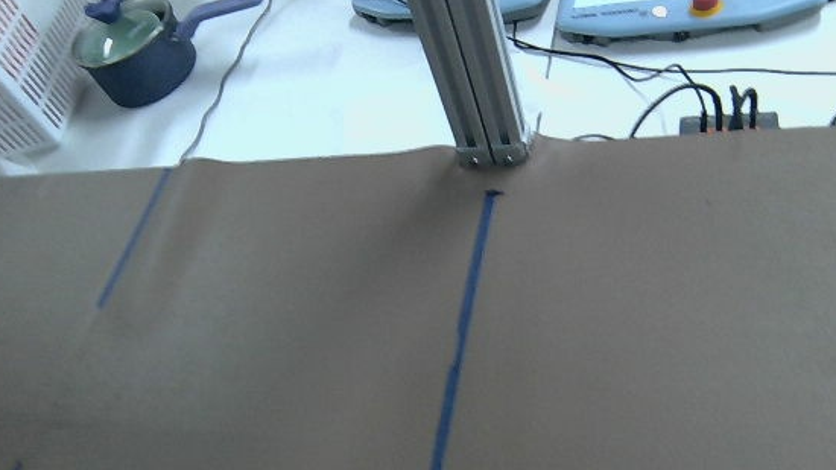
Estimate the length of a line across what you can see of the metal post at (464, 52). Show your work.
Real size ≈ 6.5 cm
Endpoints: (428, 63), (506, 41)
Size in pixels = √((506 − 428)² + (63 − 41)²) = 81 px
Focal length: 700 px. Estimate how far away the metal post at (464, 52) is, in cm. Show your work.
Distance = focal length × real size / size in pixels = 700 × 6.5 / 81 = 56.2 cm
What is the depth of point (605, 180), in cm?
61.3
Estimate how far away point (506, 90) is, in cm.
58.4
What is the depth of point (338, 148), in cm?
91.3
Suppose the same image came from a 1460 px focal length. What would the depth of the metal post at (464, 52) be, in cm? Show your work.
Distance = focal length × real size / size in pixels = 1460 × 6.5 / 81 = 117.2 cm
